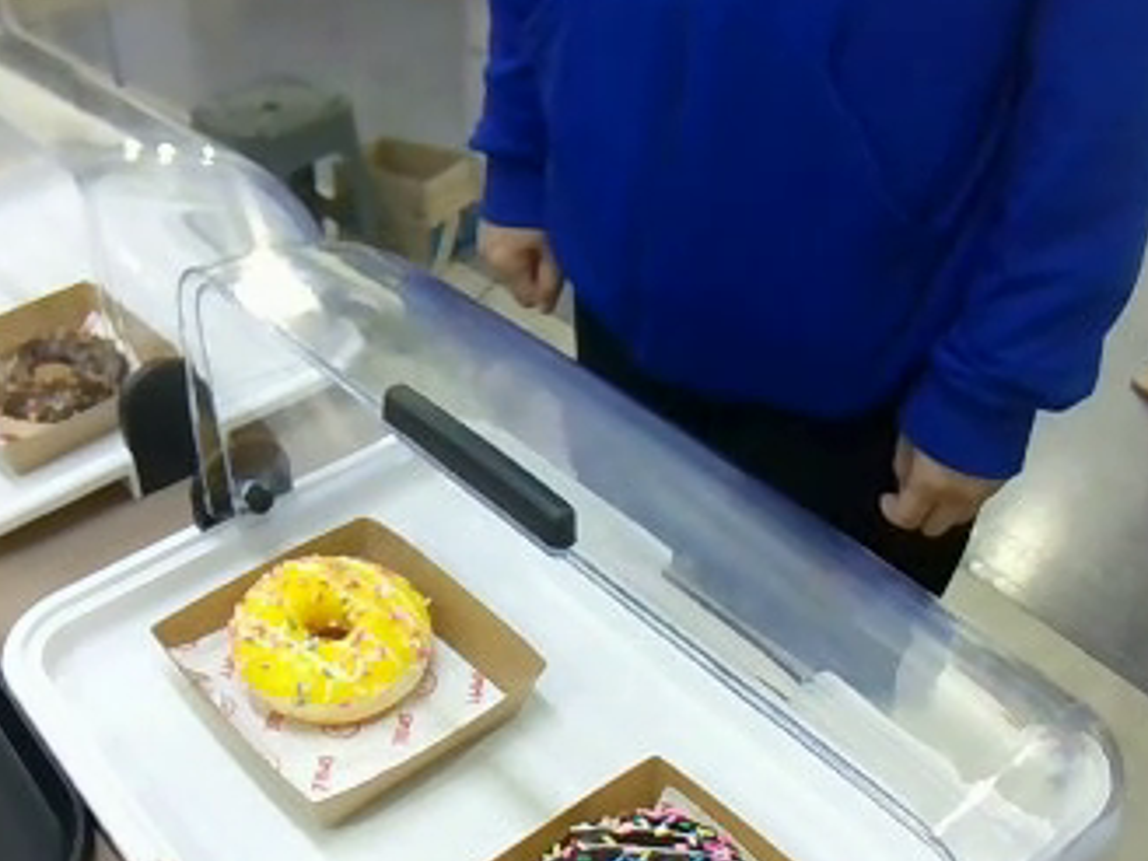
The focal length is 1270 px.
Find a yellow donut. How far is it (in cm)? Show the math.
Location: (330, 631)
Opposite edges: (232, 640), (432, 640)
Size in pixels = 432 - 232 = 200 px
Physical size ≈ 9.2 cm
Depth = focal length × physical size / size in pixels = 1270 × 9.2 / 200 = 58.4 cm
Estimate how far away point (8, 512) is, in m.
0.672
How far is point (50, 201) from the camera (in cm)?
100.2
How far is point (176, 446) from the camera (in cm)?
70.8
